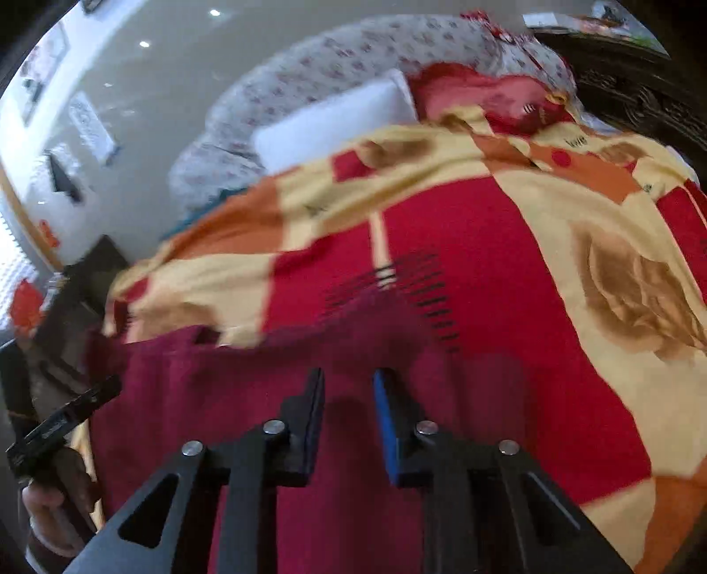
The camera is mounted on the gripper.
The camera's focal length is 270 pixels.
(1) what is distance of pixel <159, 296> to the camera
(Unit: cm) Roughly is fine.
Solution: 31 cm
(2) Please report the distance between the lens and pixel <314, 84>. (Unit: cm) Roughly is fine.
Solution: 52 cm
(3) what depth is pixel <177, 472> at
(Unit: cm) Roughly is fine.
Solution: 5 cm
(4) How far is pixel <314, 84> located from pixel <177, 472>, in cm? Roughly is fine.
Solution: 77 cm
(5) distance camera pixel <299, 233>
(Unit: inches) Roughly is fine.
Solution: 13 in
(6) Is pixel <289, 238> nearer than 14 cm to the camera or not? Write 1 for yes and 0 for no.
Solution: 0
